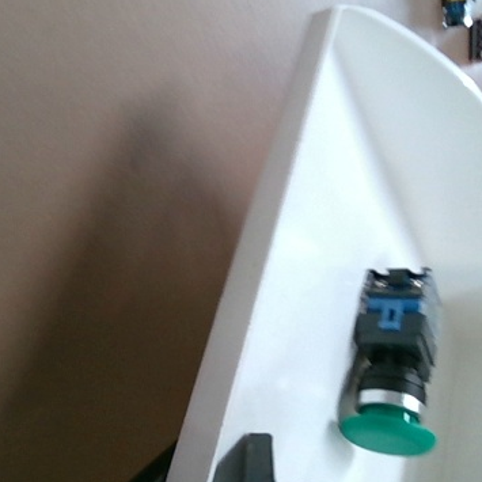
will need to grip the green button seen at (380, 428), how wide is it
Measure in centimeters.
Roughly 3.7 centimetres.
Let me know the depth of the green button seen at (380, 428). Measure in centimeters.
Roughly 22.4 centimetres.
